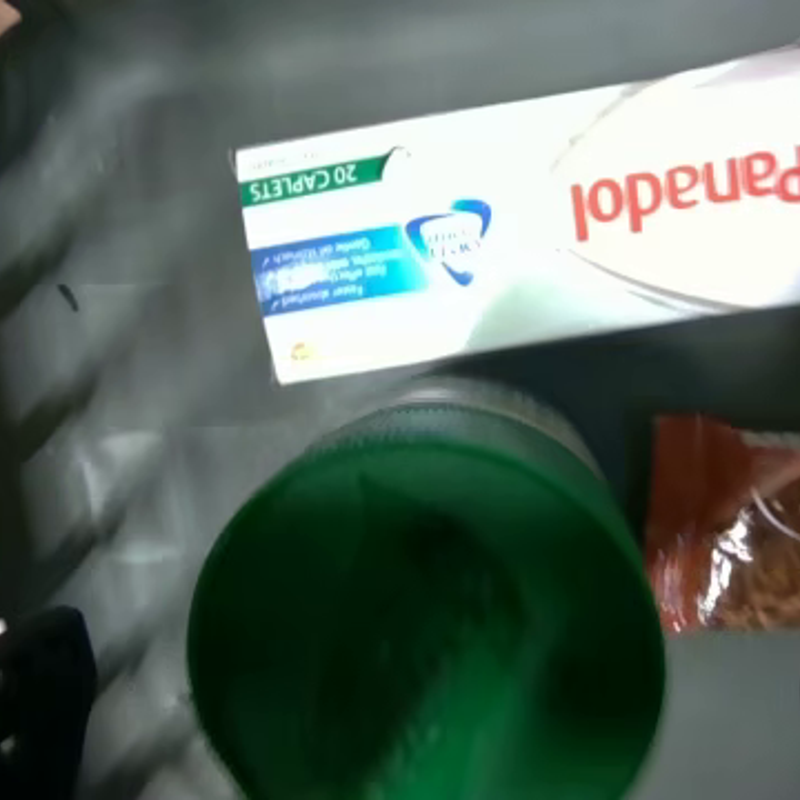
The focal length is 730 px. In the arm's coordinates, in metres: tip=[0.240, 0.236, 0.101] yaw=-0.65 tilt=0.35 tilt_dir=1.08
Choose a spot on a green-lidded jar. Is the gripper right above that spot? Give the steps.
Green-lidded jar: at (430, 636)
Going straight down, the gripper lands at: (444, 656)
Gap right in the image ≈ -0.002 m
Gap up in the image ≈ 0.005 m
Image right, in the arm's axes = (cos(yaw), sin(yaw)) = (cos(-0.65), sin(-0.65)) = (0.796, -0.605)
Image up, in the arm's axes = (-sin(yaw), cos(yaw)) = (0.605, 0.796)
Move = gap right × image right + gap up × image up = -0.002 × (0.796, -0.605) + 0.005 × (0.605, 0.796) = (0.001, 0.005) m
Target = tip + move = (0.240, 0.236) + (0.001, 0.005) = (0.241, 0.241) m
Distance to move = √(0.001² + 0.005²) = 0.005 m
Lined up (within 0.02 m)? 0.005 < 0.02, so yes
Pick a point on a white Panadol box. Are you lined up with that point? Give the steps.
White Panadol box: at (636, 203)
Going straight down, the gripper lands at: (444, 656)
Gap right in the image ≈ 0.033 m
Gap up in the image ≈ 0.067 m
Image right, in the arm's axes = (cos(yaw), sin(yaw)) = (cos(-0.65), sin(-0.65)) = (0.796, -0.605)
Image up, in the arm's axes = (-sin(yaw), cos(yaw)) = (0.605, 0.796)
Move = gap right × image right + gap up × image up = 0.033 × (0.796, -0.605) + 0.067 × (0.605, 0.796) = (0.067, 0.033) m
Target = tip + move = (0.240, 0.236) + (0.067, 0.033) = (0.307, 0.269) m
Distance to move = √(0.067² + 0.033²) = 0.075 m
Lined up (within 0.02 m)? 0.075 ≥ 0.02, so no
